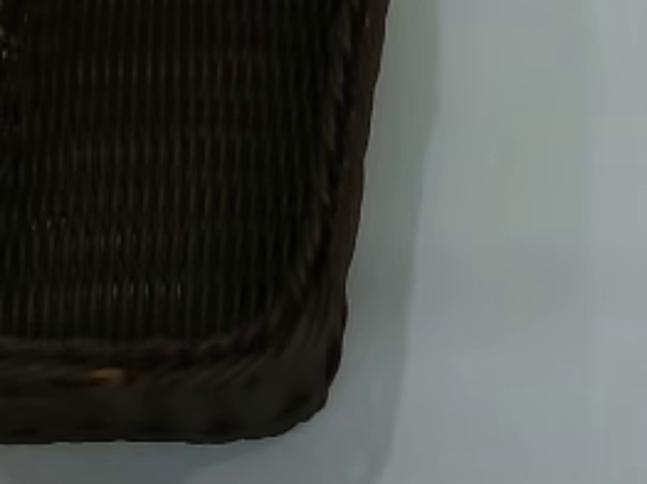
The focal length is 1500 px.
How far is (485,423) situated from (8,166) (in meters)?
0.211

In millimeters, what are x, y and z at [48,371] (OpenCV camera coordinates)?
(-80, 38, 447)

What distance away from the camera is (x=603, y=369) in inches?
20.46

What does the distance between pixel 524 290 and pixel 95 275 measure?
0.157 metres

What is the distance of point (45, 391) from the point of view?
0.458 metres

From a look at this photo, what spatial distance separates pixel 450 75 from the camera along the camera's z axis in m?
0.594

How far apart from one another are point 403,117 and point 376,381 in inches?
4.52

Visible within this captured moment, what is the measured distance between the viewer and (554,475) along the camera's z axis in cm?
50.1

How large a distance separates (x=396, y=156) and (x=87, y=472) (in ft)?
0.540

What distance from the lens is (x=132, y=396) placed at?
0.461 meters

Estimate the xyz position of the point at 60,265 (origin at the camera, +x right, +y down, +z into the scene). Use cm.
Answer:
(-9.6, 0.8, 55.9)

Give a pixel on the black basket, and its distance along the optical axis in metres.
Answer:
(102, 92), 0.602 metres

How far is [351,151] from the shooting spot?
0.469 m

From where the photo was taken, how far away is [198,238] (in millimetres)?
561

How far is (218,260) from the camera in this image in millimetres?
554
